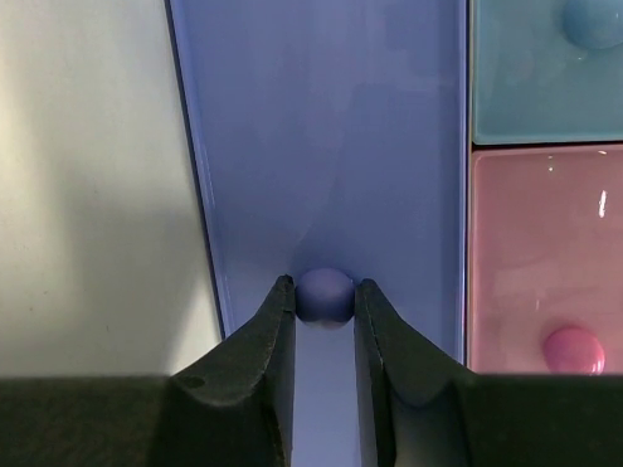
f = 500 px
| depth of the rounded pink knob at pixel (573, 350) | 17.0 centimetres |
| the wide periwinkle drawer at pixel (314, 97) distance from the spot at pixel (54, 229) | 7.1 centimetres |
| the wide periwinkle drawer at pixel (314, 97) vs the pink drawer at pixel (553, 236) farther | the pink drawer |
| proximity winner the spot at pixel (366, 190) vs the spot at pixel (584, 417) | the spot at pixel (584, 417) |
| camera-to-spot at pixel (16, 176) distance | 8.3 centimetres |
